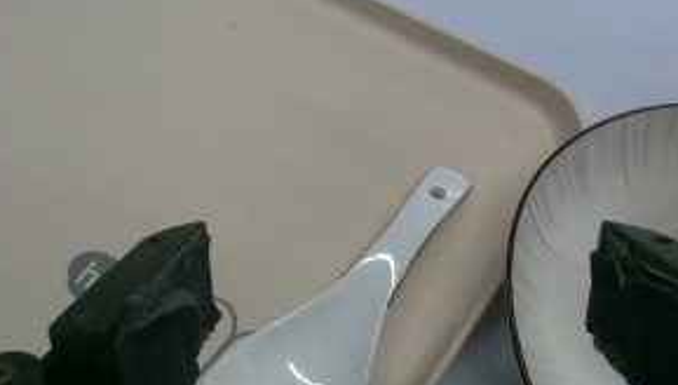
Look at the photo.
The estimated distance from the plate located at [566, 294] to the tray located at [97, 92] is 21.7 centimeters.
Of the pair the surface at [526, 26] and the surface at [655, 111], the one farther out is the surface at [526, 26].
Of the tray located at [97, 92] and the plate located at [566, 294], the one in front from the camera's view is the plate.
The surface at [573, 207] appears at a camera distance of 18.2 centimeters.
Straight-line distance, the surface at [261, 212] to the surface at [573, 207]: 11.7 centimeters.
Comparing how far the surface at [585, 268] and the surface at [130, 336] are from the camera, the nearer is the surface at [130, 336].
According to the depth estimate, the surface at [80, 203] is 20.5 centimeters from the camera.
